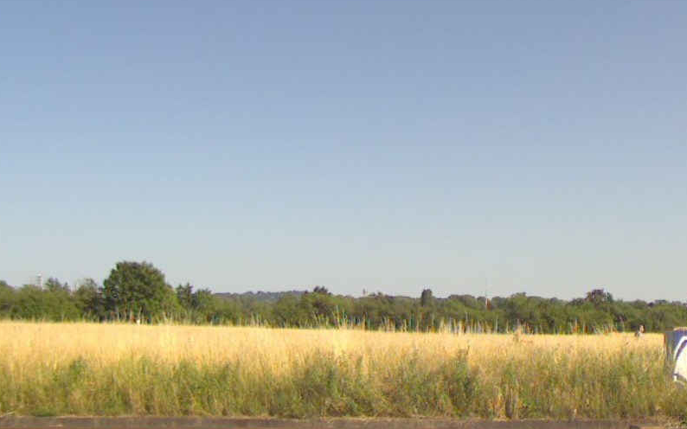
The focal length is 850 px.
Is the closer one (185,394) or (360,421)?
(360,421)

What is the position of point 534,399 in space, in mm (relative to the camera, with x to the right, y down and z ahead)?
(2804, 2598, 12188)

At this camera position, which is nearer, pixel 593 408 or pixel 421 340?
pixel 593 408

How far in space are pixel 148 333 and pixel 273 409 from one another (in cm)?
252

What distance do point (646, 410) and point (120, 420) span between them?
7.37m

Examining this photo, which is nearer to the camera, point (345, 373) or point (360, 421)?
point (360, 421)

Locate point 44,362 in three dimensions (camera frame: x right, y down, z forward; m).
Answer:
(-4.12, 1.98, 11.94)

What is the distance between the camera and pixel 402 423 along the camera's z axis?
10.8 meters

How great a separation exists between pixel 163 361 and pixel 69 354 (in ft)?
4.36

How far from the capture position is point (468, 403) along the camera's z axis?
1202cm

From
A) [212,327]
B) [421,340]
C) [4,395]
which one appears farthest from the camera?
[212,327]

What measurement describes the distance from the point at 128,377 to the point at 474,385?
4.89 metres

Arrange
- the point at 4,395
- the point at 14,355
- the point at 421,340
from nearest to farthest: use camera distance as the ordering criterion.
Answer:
the point at 4,395 < the point at 14,355 < the point at 421,340

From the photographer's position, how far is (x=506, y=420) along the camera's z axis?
35.6 feet

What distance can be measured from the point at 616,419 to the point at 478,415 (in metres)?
1.93

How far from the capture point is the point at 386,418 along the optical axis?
456 inches

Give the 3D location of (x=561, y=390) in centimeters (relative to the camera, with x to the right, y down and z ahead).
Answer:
(324, 249, 1228)

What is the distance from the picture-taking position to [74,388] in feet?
38.4

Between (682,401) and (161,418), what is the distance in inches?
294

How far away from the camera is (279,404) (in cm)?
1167

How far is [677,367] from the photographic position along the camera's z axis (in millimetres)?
12578

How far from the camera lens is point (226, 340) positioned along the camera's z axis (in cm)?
1231

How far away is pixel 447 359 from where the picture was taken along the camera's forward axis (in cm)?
1237
